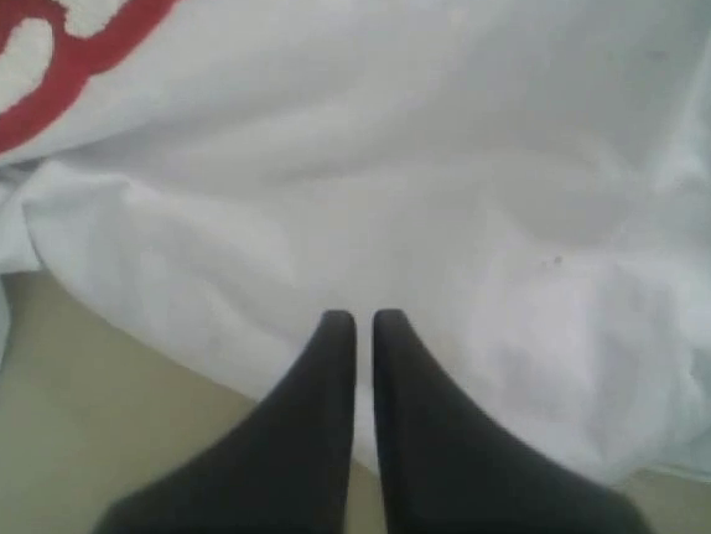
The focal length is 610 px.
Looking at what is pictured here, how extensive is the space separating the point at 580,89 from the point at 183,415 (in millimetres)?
197

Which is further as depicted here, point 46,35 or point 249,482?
point 46,35

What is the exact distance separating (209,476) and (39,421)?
0.586 feet

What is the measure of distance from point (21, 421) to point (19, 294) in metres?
0.045

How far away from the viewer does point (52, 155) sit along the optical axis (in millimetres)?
198

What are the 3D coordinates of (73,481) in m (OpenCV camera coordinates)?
(-0.100, 0.076, 0.224)

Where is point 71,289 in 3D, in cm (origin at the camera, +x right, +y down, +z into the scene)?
(-9.6, 0.7, 21.1)

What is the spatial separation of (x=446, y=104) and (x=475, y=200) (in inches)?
1.53

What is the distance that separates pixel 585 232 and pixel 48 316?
8.13 inches

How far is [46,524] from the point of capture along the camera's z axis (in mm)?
225

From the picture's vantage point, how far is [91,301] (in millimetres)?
212

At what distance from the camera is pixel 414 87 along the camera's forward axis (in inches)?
8.93

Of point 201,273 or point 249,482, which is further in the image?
point 201,273

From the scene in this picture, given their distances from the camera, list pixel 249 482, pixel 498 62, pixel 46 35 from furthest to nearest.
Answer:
pixel 498 62 > pixel 46 35 > pixel 249 482

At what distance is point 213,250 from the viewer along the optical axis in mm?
219

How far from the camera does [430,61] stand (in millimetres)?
226

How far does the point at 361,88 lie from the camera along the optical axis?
223 millimetres

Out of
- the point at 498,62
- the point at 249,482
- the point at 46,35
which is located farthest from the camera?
the point at 498,62

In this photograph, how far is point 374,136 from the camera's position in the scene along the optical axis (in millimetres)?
228

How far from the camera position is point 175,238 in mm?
215

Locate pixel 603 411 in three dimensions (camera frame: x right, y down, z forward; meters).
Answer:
(0.106, 0.061, 0.262)

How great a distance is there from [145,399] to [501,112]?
0.171 meters

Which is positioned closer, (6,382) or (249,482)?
(249,482)
